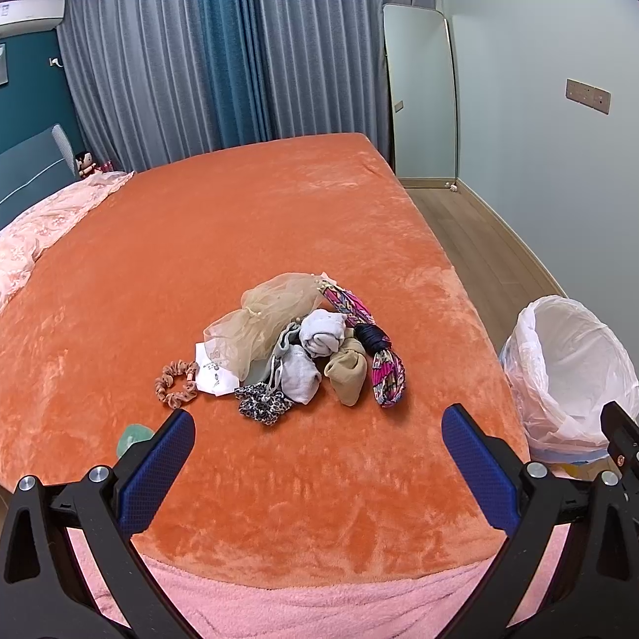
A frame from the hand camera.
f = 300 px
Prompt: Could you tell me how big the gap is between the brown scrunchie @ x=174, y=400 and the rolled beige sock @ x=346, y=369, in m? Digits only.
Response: 0.174

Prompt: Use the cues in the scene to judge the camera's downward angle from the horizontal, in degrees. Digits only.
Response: 45

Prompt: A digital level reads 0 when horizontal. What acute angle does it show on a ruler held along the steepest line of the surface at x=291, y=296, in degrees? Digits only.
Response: 52

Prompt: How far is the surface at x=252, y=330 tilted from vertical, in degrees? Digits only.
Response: 40

